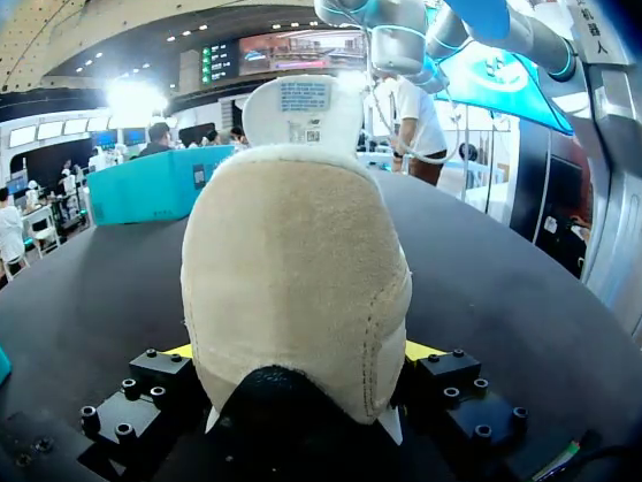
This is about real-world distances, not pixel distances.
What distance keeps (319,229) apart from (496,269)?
0.282m

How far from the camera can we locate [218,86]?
16.941 ft

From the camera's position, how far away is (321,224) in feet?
0.181

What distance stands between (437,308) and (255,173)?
0.187 meters

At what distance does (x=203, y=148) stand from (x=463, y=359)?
602 millimetres

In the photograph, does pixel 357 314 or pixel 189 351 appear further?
pixel 189 351

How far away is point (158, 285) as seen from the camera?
0.687 feet

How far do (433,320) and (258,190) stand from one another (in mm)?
172

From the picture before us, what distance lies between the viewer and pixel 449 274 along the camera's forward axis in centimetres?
23.3

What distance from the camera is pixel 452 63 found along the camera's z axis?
0.918 meters

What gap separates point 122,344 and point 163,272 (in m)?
0.119

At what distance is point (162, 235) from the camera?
34.8cm

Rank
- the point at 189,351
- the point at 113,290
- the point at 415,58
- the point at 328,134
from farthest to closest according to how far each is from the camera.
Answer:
the point at 415,58 → the point at 113,290 → the point at 328,134 → the point at 189,351

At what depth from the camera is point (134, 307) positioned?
0.173 meters

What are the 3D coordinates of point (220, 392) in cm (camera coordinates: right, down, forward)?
(-2.9, 4.5, 5.8)

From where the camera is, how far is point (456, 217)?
1.381 feet

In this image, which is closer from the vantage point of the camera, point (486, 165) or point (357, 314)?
point (357, 314)

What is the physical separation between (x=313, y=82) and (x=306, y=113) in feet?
0.076

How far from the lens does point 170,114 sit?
5.383 meters

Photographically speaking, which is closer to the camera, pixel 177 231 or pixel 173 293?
pixel 173 293

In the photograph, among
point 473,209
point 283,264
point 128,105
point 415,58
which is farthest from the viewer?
point 128,105

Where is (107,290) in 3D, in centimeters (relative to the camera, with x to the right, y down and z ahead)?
(-24.0, 5.5, 19.2)

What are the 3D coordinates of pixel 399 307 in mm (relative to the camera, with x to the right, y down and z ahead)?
(21, 18, 61)
